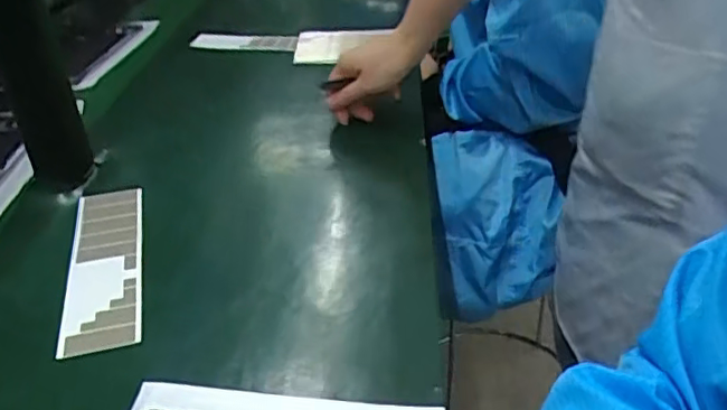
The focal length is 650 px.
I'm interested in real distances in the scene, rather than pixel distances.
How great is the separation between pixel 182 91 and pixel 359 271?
0.47 metres

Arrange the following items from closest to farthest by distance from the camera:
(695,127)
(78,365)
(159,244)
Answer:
(78,365), (695,127), (159,244)

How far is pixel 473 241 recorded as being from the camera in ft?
2.90

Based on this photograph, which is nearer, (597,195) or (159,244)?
(159,244)

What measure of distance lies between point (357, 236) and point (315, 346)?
141 mm

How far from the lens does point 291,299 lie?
0.51 meters

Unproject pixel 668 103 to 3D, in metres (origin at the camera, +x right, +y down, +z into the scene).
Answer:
(0.243, -0.081, 0.515)

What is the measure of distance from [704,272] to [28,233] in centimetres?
55.2

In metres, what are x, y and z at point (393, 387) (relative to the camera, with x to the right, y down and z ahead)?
(0.020, 0.122, 0.433)

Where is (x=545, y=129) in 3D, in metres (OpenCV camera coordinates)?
(0.242, -0.101, 0.860)

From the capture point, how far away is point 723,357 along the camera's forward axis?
0.946ft

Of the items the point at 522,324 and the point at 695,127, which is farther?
the point at 522,324

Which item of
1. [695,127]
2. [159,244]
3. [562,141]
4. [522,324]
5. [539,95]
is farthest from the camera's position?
[522,324]

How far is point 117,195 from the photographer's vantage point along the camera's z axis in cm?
63.2

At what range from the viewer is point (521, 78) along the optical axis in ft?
2.64

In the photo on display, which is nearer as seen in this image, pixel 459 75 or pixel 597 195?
pixel 597 195

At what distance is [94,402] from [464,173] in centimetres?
56.5

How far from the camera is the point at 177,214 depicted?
627mm

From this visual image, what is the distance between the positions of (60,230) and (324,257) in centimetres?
25.2

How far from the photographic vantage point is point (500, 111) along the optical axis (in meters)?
0.87

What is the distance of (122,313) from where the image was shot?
1.639 ft

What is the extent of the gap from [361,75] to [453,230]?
0.921ft

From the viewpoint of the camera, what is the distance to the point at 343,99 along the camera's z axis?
735 mm
